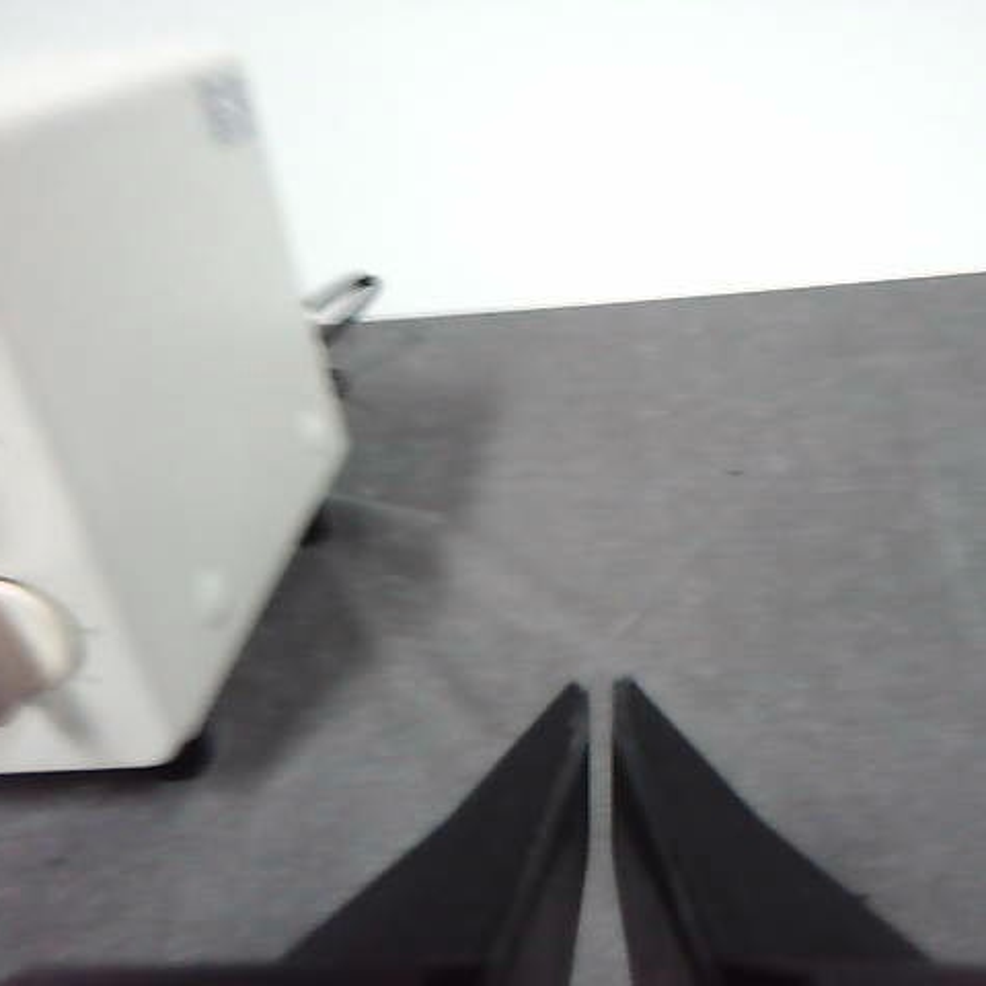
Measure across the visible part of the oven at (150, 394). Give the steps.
True size ≈ 20.5 cm
Endpoints: (150, 70), (150, 769)
Apparent size = 769 - 70 = 699 px
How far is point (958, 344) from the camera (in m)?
0.574
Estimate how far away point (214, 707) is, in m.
0.330
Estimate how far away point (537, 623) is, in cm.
36.0
